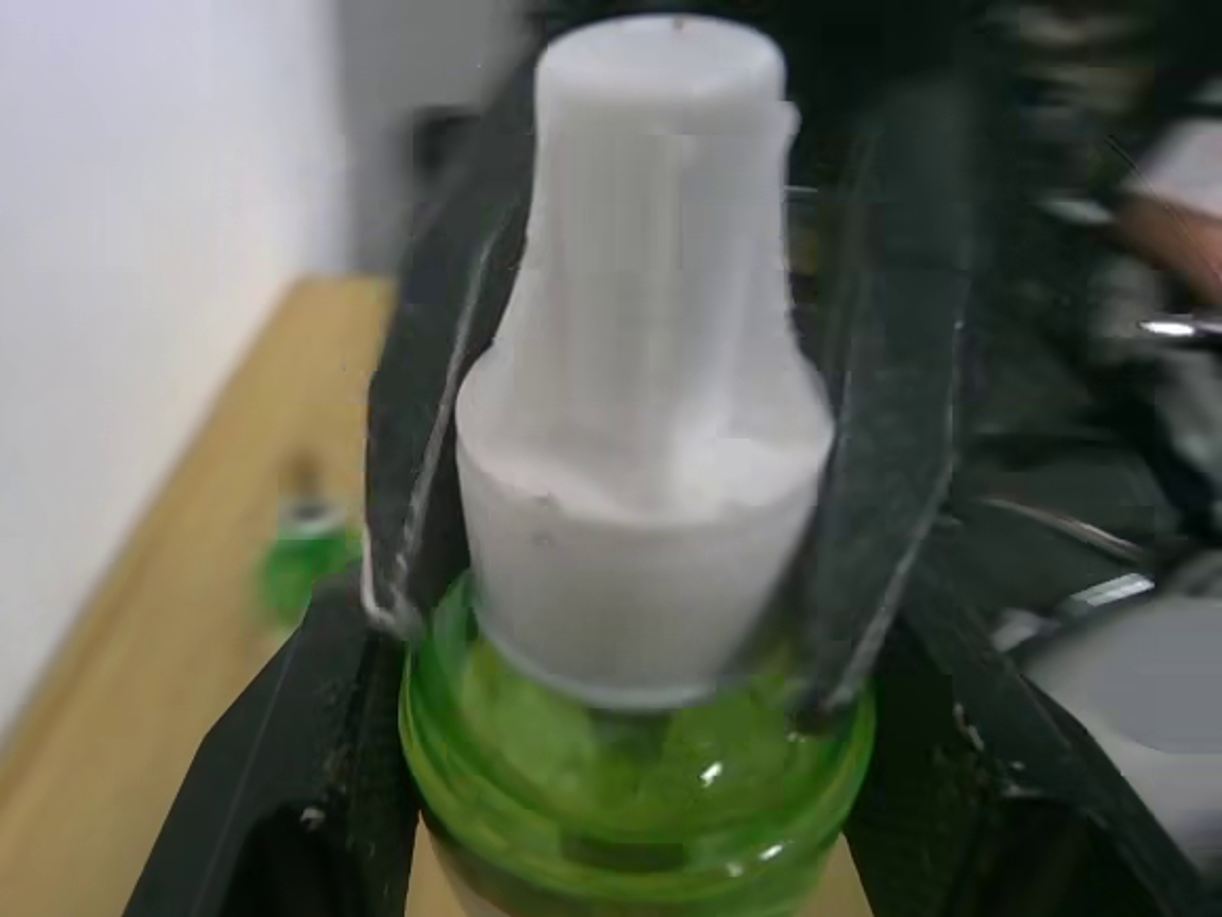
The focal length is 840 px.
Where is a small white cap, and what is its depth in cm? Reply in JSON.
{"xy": [643, 416], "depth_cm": 5.4}
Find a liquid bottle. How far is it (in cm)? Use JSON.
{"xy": [635, 821], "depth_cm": 6.1}
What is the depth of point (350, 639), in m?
0.07
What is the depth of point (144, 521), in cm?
35.7
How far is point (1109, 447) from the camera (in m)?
0.86
